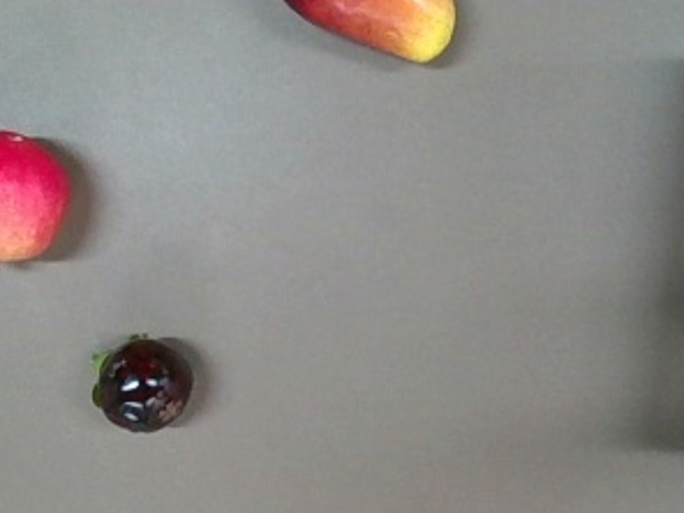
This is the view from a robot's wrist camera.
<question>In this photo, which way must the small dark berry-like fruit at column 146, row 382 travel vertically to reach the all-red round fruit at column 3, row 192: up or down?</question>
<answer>Up</answer>
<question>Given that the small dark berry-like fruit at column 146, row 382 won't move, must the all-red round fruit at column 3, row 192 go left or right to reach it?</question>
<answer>Right</answer>
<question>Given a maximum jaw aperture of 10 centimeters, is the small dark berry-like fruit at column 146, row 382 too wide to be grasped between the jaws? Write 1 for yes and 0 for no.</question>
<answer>0</answer>
